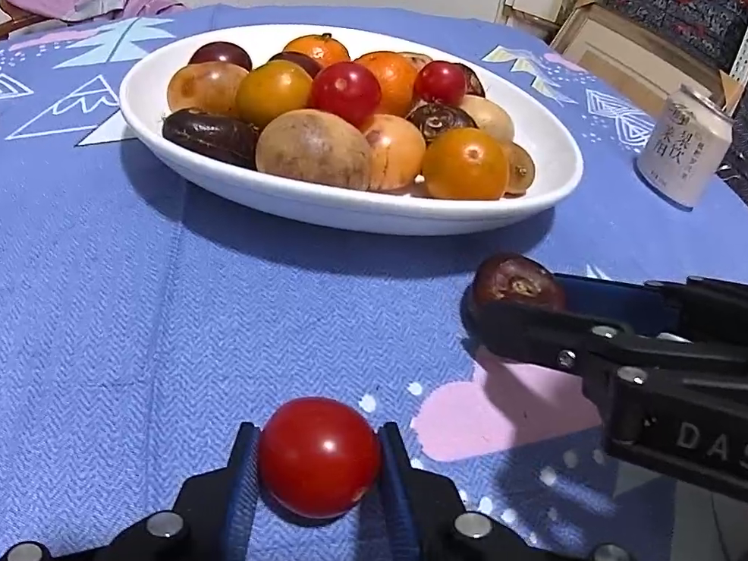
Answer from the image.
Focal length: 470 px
Q1. Quick one: the cherry tomato or the blue tablecloth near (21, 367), which is farther out from the camera?
A1. The blue tablecloth

Q2. Tell me the width of the cherry tomato in the real world. Use centimeters.
A2. 3.0 centimetres

Q3. Quick one: depth of the drink can? Use centimeters.
A3. 25.4 centimetres

